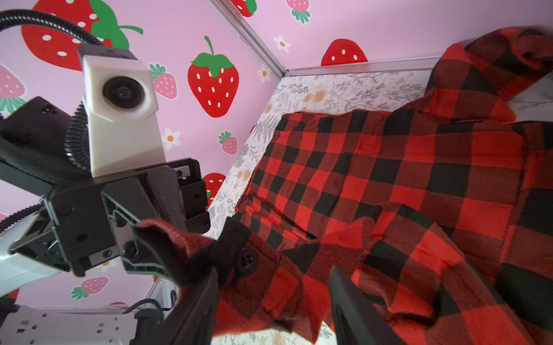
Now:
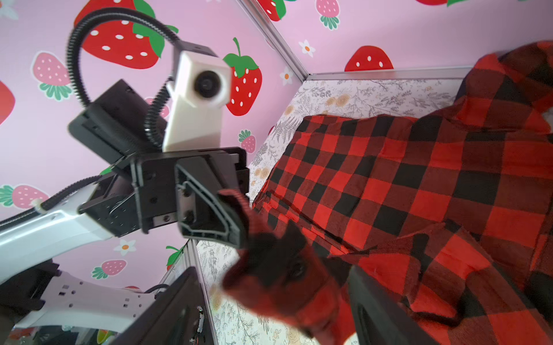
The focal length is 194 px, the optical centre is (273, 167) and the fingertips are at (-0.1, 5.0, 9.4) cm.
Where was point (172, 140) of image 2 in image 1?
[100, 163]
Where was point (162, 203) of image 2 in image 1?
[95, 238]
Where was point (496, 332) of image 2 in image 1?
[471, 329]
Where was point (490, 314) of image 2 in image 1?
[464, 312]
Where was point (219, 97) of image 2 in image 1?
[144, 107]
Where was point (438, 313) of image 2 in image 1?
[416, 313]
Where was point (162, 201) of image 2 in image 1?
[94, 235]
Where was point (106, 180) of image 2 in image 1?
[45, 210]
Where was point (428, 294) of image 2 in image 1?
[405, 294]
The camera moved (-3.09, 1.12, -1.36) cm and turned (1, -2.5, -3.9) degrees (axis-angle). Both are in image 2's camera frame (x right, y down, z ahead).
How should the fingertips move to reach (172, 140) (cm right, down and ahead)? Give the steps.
In image 1: (100, 163)
Lens distortion: small
Without the rotation = (100, 163) rotated by (-1, 2.5, 3.9) degrees = (115, 155)
Disparity in x = 115 - 172 = -57 px
Pixels from centre = 115 - 273 = -158 px
Depth = (focal length * move right - pixels from centre * move ahead) / disparity = (194 * (-3.09) - (-158) * (-1.36)) / (-57) = (-599.46 - 214.88) / (-57) = -814.34 / (-57) = 14.3 cm
Right of the camera = (x - centre x) * depth / focal length = (172 - 273) * 14.3 / 194 = -7.4 cm
Down from the camera = (y - centre y) * depth / focal length = (140 - 167) * 14.3 / 194 = -2.0 cm
Offset = (right, down, depth) - fingertips = (-7.4, -2.0, 14.3) - (-0.1, 5.0, 9.4) = (-7.3, -7.0, 4.9) cm
Would the fingertips close on that exact spot? no
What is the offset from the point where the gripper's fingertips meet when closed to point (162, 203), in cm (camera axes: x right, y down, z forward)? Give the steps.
In image 1: (95, 238)
Lens distortion: small
Without the rotation = (95, 238) rotated by (-1, 2.5, 3.9) degrees = (105, 227)
Disparity in x = 105 - 162 = -57 px
Pixels from centre = 105 - 273 = -168 px
Depth = (focal length * move right - pixels from centre * move ahead) / disparity = (194 * (-3.09) - (-168) * (-1.36)) / (-57) = (-599.46 - 228.48) / (-57) = -827.94 / (-57) = 14.5 cm
Right of the camera: about -8.3 cm
Down from the camera: about 2.5 cm
Offset = (right, down, depth) - fingertips = (-8.3, 2.5, 14.5) - (-0.1, 5.0, 9.4) = (-8.2, -2.5, 5.1) cm
Would the fingertips close on that exact spot? no
